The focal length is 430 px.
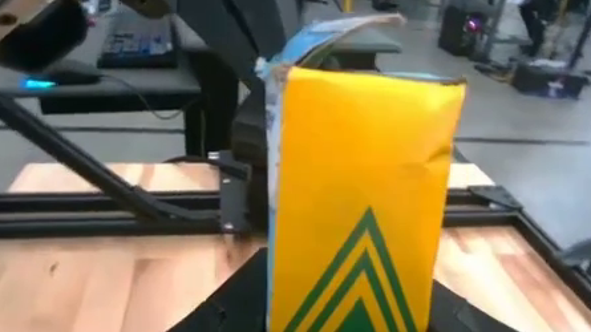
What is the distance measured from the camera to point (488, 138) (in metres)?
3.066

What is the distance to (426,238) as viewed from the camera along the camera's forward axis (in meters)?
0.063

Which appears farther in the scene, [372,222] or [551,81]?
[551,81]

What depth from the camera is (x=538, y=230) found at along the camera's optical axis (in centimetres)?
59.1

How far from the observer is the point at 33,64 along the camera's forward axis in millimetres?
168

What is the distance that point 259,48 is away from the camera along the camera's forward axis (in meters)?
0.116

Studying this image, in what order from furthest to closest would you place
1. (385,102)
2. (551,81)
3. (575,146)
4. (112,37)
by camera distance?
(551,81) > (575,146) > (112,37) > (385,102)

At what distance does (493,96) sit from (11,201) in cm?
403.9

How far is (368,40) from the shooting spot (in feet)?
3.042

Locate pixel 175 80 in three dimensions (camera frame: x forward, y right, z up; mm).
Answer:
(833, -230, 163)

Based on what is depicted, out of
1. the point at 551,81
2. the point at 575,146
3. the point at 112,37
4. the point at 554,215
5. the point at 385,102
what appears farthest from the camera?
the point at 551,81

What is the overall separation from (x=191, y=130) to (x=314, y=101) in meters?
0.872

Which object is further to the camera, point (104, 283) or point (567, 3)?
point (567, 3)

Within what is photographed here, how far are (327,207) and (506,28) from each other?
208.48 inches

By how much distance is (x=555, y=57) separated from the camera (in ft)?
14.346

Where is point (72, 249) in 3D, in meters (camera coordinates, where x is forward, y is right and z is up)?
(0.504, -0.267, -0.099)

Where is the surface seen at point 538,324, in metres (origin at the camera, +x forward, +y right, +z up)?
(0.469, 0.270, -0.176)

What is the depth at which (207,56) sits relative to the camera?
31.99 inches

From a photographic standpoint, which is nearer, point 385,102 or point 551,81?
point 385,102

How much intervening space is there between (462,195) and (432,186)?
2.068 feet

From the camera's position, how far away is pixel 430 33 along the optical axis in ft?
17.754

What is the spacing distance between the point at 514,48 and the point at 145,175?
15.995ft

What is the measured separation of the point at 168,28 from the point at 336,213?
104.8cm
